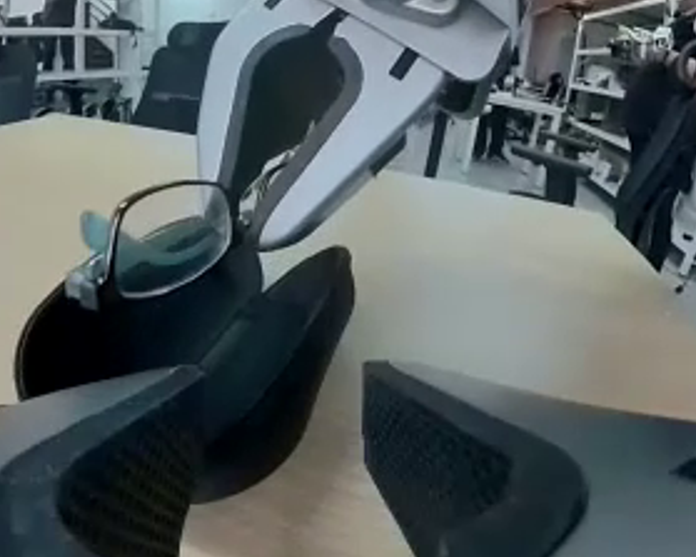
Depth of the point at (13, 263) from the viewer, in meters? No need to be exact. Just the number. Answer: 0.23
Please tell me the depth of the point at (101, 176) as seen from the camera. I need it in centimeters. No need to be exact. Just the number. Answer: 38
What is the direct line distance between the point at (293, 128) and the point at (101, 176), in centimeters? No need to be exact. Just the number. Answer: 33
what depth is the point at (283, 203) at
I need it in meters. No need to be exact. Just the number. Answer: 0.14
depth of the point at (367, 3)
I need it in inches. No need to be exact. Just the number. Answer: 5
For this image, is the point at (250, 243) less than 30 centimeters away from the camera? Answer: Yes
